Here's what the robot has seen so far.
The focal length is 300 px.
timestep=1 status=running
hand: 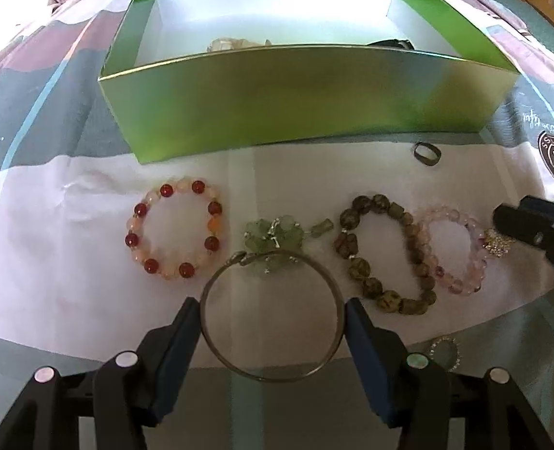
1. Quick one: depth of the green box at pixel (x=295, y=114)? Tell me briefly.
Maybe 0.164 m.
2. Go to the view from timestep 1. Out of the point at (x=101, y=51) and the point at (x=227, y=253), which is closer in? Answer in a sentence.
That's the point at (x=227, y=253).
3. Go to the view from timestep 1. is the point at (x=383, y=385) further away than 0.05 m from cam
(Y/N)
Y
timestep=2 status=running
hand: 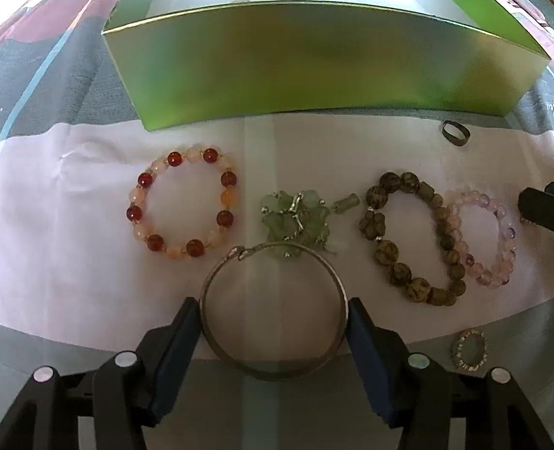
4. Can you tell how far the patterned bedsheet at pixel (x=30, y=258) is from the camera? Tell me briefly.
About 0.122 m from the camera.
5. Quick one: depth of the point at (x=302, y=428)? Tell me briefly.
Depth: 0.104 m.
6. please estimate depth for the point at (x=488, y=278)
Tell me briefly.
Looks like 0.131 m.
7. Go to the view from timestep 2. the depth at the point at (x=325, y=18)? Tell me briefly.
Looks like 0.105 m.
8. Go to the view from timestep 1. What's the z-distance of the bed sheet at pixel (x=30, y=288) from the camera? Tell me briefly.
Somewhere near 0.133 m.
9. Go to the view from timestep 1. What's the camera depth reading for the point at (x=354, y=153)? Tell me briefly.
Around 0.186 m.
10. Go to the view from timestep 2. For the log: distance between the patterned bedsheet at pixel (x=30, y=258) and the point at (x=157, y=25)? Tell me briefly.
Roughly 0.137 m in a straight line.
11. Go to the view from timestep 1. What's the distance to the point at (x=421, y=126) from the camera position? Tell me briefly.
Approximately 0.193 m.
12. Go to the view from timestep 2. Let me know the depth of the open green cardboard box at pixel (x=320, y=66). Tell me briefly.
About 0.132 m from the camera.
